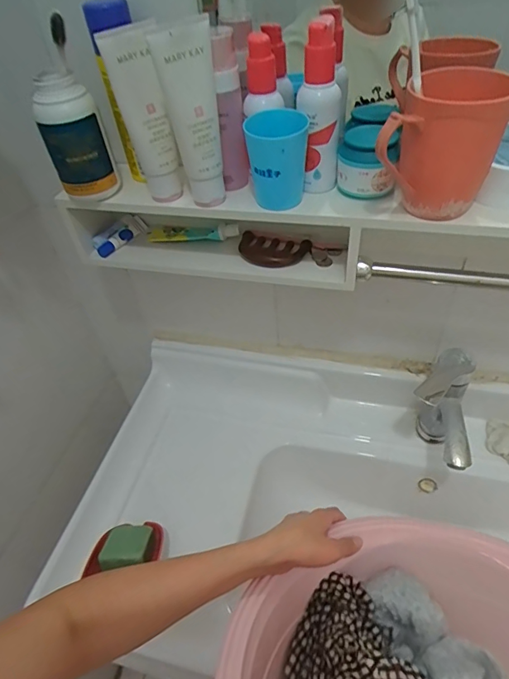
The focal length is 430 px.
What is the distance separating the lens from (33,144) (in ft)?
2.007

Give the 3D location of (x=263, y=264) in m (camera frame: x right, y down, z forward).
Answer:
(0.011, -0.094, 0.541)

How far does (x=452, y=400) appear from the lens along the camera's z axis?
598mm

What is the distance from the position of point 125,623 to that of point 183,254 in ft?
1.371

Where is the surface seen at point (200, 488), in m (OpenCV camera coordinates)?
(-0.093, 0.256, 0.738)

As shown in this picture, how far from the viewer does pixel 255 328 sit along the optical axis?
742 millimetres

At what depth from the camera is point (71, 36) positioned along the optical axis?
433 millimetres

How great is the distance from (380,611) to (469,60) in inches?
22.42

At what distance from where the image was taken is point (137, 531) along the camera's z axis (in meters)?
0.598

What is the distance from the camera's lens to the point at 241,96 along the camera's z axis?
446mm

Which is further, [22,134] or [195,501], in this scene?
[195,501]

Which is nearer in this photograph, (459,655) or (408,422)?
(459,655)

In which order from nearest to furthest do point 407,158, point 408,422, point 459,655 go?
point 407,158 < point 459,655 < point 408,422

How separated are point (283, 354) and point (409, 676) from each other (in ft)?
1.541

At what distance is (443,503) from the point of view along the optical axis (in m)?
0.691

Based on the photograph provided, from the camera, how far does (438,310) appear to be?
621 millimetres

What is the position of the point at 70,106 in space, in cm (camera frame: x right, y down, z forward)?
(-20.4, -25.7, 47.5)

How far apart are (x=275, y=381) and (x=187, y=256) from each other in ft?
0.971

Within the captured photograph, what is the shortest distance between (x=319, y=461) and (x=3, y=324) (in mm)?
571

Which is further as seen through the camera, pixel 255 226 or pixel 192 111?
pixel 255 226

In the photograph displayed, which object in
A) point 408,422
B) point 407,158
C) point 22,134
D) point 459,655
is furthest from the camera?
point 408,422

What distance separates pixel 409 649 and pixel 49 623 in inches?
14.28

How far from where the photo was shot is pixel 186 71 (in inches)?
15.68
